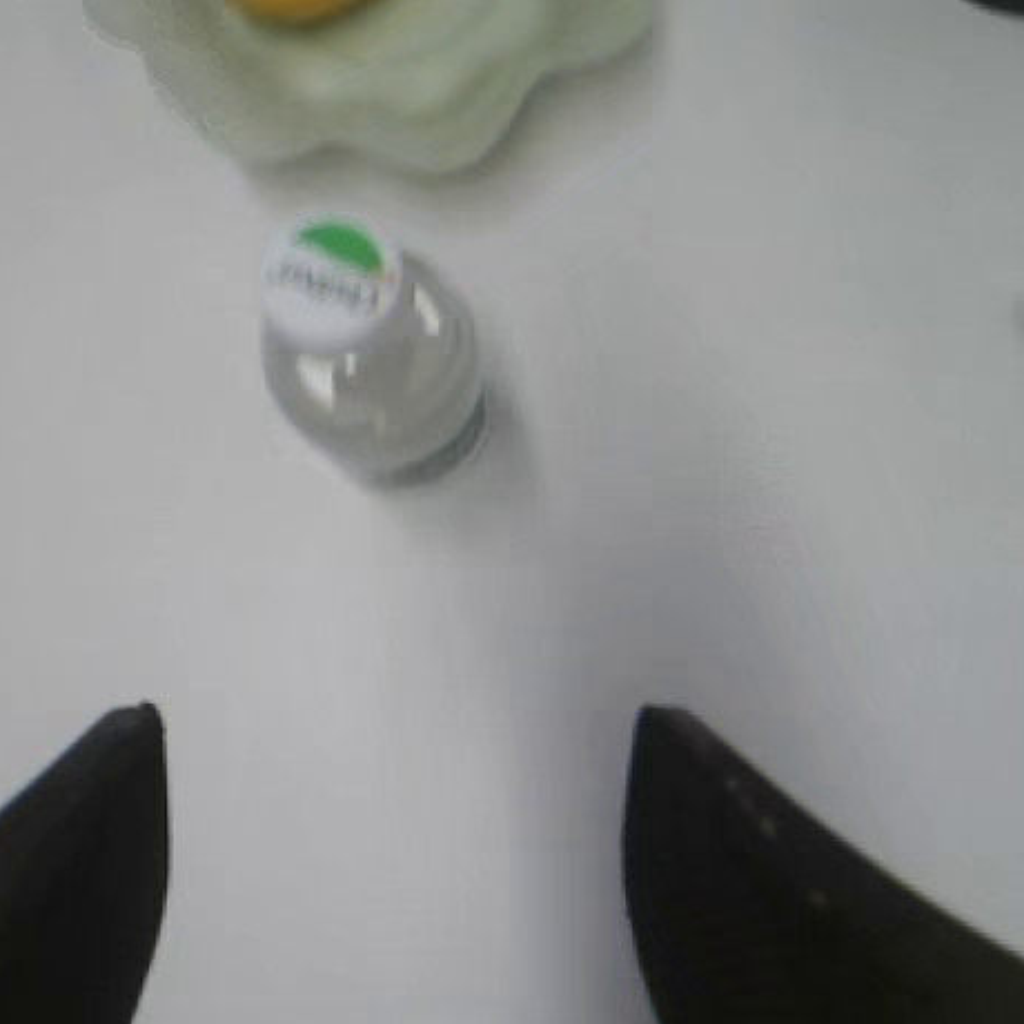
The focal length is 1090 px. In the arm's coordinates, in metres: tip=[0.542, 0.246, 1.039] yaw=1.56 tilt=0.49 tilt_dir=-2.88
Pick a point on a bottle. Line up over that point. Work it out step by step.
Bottle: pixel (370, 343)
Where the gripper would land: (487, 674)
Gap right in the image ≈ -0.018 m
Gap up in the image ≈ 0.077 m
Image right, in the arm's axes = (cos(yaw), sin(yaw)) = (cos(1.56), sin(1.56)) = (0.011, 1.000)
Image up, in the arm's axes = (-sin(yaw), cos(yaw)) = (-1.000, 0.011)
Move = gap right · image right + gap up · image up = -0.018 · (0.011, 1.000) + 0.077 · (-1.000, 0.011) = (-0.077, -0.017) m
New position = tip + move = (0.542, 0.246) + (-0.077, -0.017) = (0.465, 0.229) m
Length of the move = √((-0.077)² + (-0.017)²) = 0.079 m
Lined up to begin with (within 0.02 m)? 0.079 ≥ 0.02, so no
